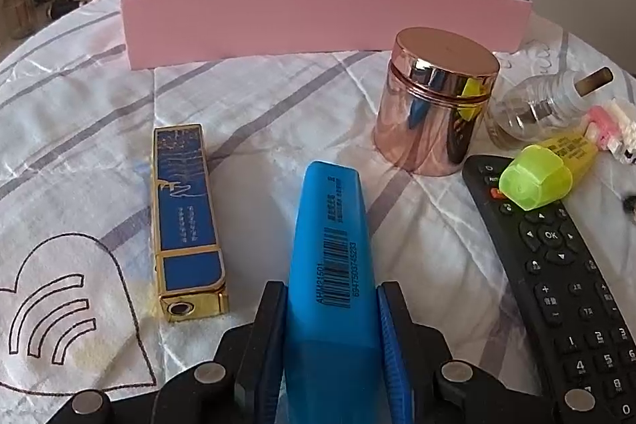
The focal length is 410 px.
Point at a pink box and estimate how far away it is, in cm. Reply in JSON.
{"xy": [206, 23], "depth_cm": 21.1}
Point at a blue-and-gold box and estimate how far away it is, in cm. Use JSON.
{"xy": [191, 279], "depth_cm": 10.9}
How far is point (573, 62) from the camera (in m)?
0.297
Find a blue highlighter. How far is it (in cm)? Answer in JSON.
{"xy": [332, 357], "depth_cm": 9.5}
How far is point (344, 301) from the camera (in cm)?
10.7
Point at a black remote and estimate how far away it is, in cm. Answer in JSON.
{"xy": [577, 329], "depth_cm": 10.7}
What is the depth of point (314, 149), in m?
0.174
